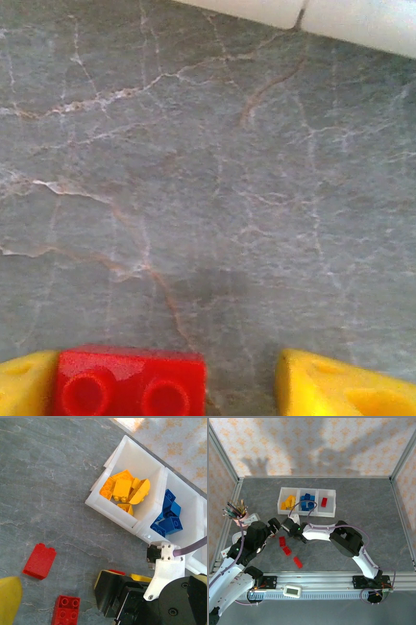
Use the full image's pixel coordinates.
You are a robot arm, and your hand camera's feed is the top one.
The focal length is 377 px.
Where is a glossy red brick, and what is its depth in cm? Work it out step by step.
Location: (126, 402)
Endpoints: (53, 404), (202, 410)
Size in pixels = √((202 - 53)² + (410 - 404)²) = 149 px
Actual size ≈ 3.0 cm
Depth = focal length · actual size / size in pixels = 377 · 3.0 / 149 = 7.6 cm
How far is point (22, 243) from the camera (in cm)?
10.6
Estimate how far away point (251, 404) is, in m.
0.093
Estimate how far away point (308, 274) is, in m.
0.100
